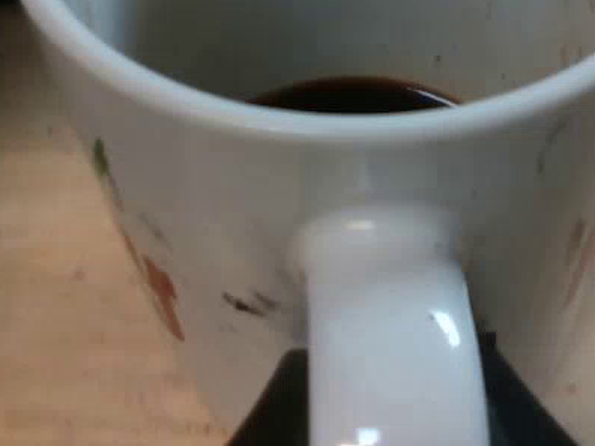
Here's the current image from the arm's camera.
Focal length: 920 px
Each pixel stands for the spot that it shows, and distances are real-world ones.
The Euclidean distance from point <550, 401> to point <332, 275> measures 10 cm.
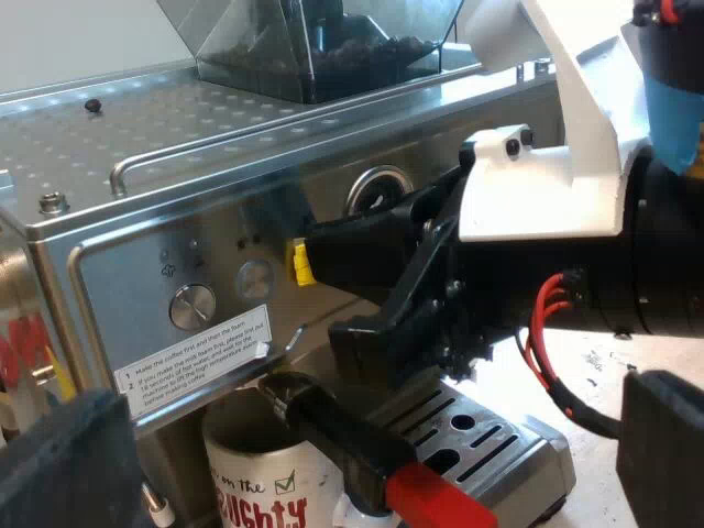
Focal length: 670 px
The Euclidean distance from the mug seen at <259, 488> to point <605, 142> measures 27 cm.
